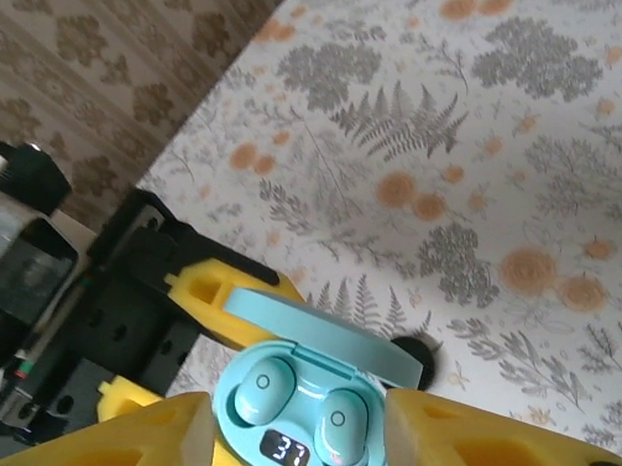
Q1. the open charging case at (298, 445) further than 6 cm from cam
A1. Yes.

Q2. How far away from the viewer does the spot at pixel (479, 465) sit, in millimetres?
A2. 73 mm.

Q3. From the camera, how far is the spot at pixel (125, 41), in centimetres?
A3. 66.1 cm.

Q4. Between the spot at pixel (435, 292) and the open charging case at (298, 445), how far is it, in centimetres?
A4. 30.2 cm.

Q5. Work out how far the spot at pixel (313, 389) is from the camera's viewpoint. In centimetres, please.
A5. 14.8 cm.

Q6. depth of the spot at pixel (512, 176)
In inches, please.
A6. 17.2 in.

